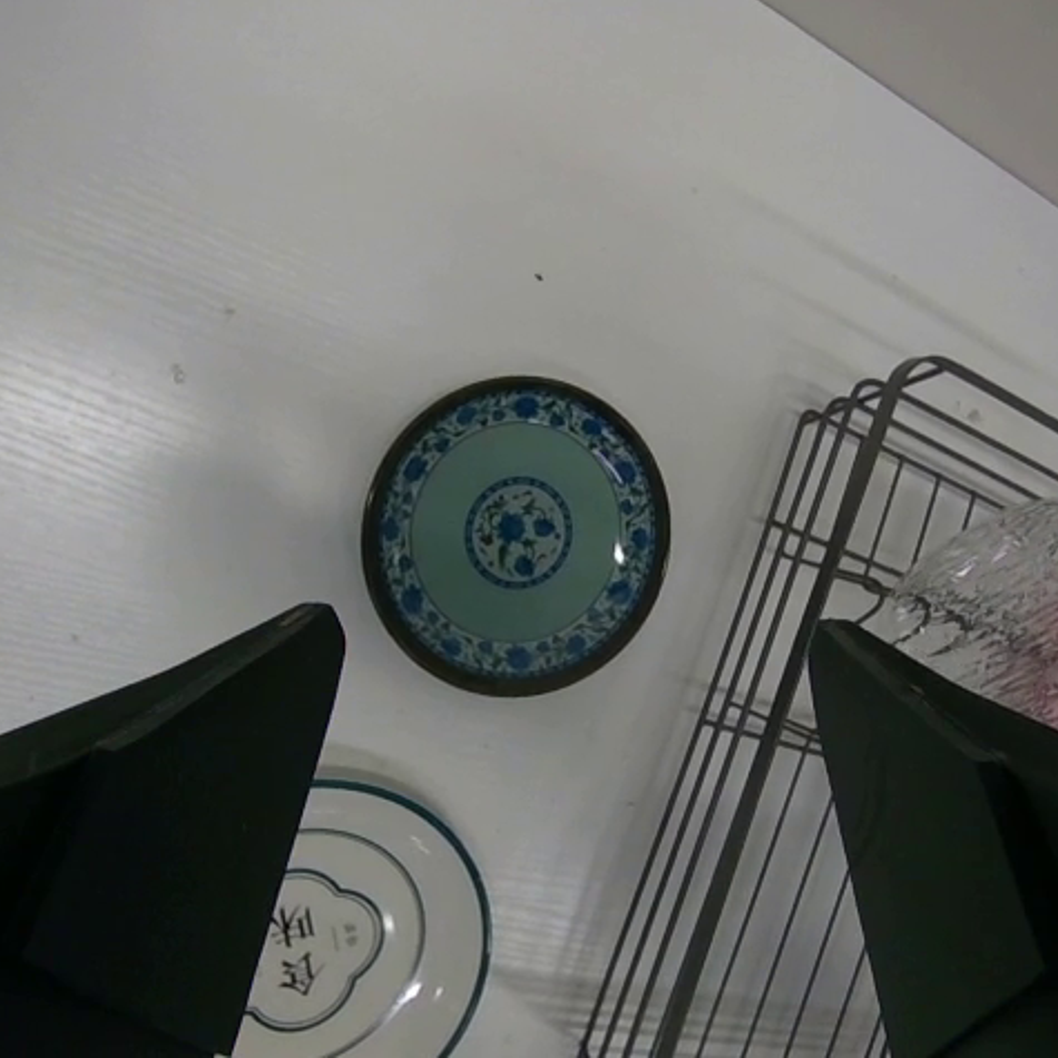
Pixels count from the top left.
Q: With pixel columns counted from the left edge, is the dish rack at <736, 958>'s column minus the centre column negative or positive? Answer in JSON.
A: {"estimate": "positive"}
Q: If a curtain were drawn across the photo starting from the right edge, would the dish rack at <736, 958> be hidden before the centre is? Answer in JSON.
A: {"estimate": "yes"}
